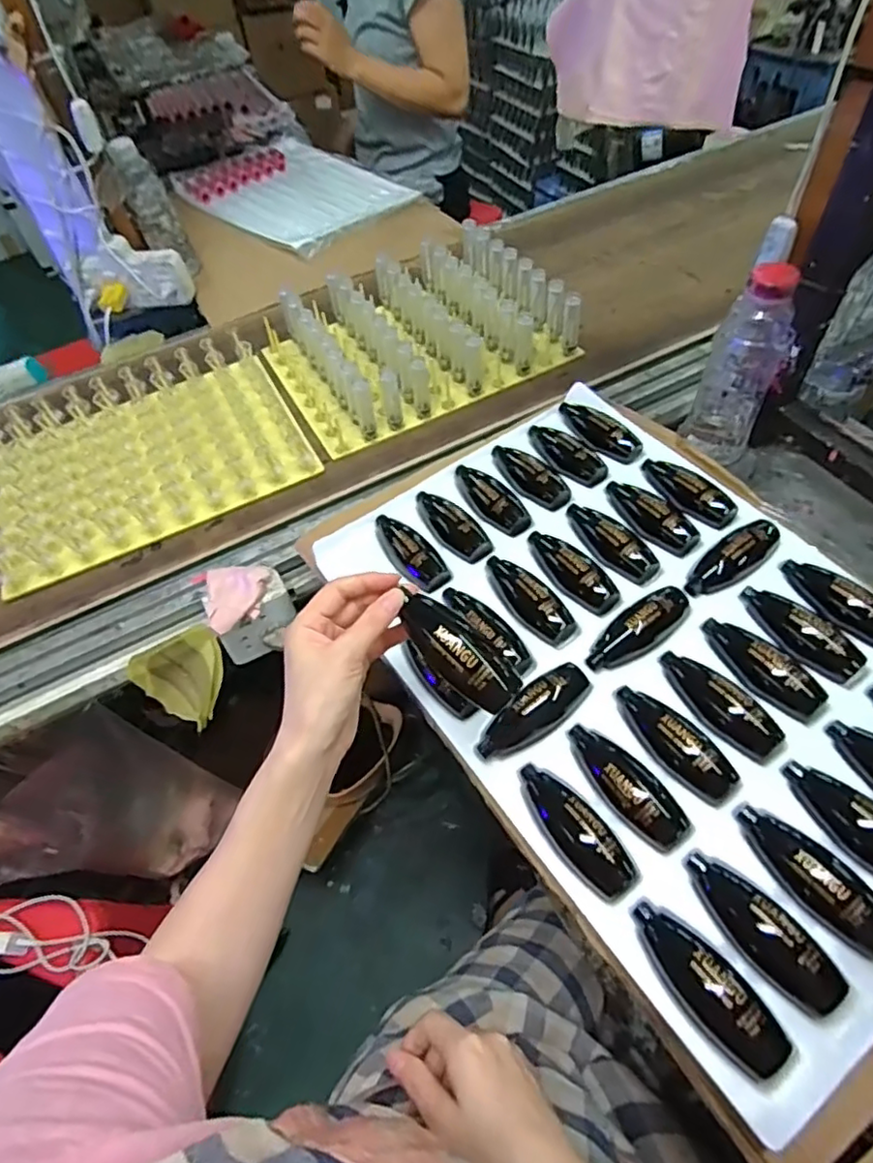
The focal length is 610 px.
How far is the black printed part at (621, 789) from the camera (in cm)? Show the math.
Endpoints: (570, 730), (682, 842)
Actual span: about 11.7 cm
Span in pixels = sqrt((682 - 570)^2 + (842 - 730)^2) = 158 px
Depth = focal length * actual span / span in pixels = 610 * 11.7 / 158 = 45.2 cm
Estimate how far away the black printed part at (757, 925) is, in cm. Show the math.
Endpoints: (688, 855), (838, 1007)
Actual span: about 13.5 cm
Span in pixels = sqrt((838 - 688)^2 + (1007 - 855)^2) = 214 px
Depth = focal length * actual span / span in pixels = 610 * 13.5 / 214 = 38.5 cm
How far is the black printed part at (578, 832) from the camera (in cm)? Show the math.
Endpoints: (522, 767), (627, 892)
Actual span: about 11.7 cm
Span in pixels = sqrt((627 - 522)^2 + (892 - 767)^2) = 163 px
Depth = focal length * actual span / span in pixels = 610 * 11.7 / 163 = 43.8 cm
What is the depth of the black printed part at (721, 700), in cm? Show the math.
Endpoints: (660, 659), (778, 748)
Actual span: about 11.6 cm
Span in pixels = sqrt((778 - 660)^2 + (748 - 659)^2) = 148 px
Depth = focal length * actual span / span in pixels = 610 * 11.6 / 148 = 47.8 cm
